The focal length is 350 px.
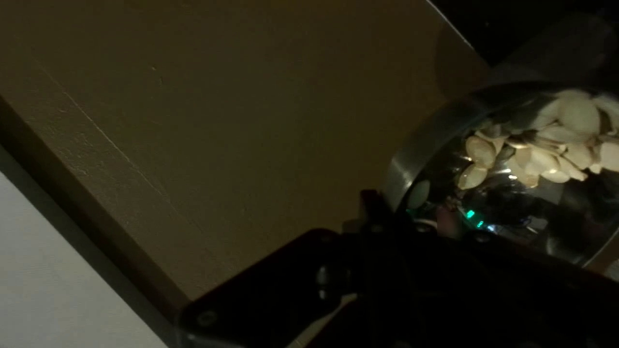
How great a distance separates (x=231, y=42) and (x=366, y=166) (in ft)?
0.792

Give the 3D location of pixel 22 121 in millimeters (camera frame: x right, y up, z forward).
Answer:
(-368, 69, 450)

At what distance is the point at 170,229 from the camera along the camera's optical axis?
0.445 metres

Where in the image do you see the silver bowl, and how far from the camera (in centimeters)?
(420, 148), 14.4 centimeters

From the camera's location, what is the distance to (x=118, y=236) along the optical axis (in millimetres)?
443

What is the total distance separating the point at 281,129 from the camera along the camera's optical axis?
0.460m

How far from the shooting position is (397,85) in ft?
1.546

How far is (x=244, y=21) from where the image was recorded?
47.2 centimetres

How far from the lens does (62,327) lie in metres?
0.395

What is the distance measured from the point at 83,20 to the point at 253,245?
0.368 meters

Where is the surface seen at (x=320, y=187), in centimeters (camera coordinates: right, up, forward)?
(1.1, -1.6, 45.5)

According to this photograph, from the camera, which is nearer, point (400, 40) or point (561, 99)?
point (561, 99)

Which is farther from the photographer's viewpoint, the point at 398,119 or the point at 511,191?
the point at 398,119

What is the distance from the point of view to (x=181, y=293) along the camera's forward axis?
441 mm

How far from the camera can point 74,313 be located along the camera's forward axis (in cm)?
39.6

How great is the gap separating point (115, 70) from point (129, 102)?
1.82 inches

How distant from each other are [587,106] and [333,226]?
1.104 ft

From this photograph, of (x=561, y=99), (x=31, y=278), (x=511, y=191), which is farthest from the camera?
(x=31, y=278)
